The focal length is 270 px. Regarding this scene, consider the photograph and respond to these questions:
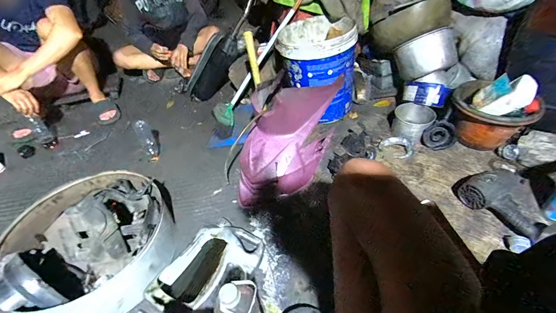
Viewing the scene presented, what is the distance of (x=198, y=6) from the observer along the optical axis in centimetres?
171.7

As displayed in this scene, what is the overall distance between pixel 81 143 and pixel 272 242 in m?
1.05

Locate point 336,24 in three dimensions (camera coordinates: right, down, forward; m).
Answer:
(0.242, -0.540, 1.108)

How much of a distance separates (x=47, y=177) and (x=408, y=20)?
1545 millimetres

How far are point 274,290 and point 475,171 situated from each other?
2.546 ft

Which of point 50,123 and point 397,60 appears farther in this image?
point 50,123

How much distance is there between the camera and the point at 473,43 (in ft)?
3.46

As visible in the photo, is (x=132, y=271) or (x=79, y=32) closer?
(x=132, y=271)

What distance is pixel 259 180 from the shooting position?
93.6cm

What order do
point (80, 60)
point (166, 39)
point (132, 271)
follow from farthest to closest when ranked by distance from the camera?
1. point (166, 39)
2. point (80, 60)
3. point (132, 271)

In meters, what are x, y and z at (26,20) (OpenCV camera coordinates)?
(-1.101, -0.594, 1.186)

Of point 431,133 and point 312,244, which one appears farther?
point 431,133

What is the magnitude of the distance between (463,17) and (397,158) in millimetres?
633

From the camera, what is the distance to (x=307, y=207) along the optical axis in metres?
0.87

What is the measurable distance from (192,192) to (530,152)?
116.4cm

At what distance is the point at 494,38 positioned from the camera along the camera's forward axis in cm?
101.1

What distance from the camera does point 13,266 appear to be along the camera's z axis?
0.61 meters

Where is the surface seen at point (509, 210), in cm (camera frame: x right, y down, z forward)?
(63.9, 14.9, 74.8)

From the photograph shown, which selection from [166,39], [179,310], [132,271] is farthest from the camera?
[166,39]

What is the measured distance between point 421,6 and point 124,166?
4.240ft

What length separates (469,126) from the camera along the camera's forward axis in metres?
0.92

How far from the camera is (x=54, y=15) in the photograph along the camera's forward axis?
1.10m

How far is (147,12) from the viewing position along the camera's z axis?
163.8cm
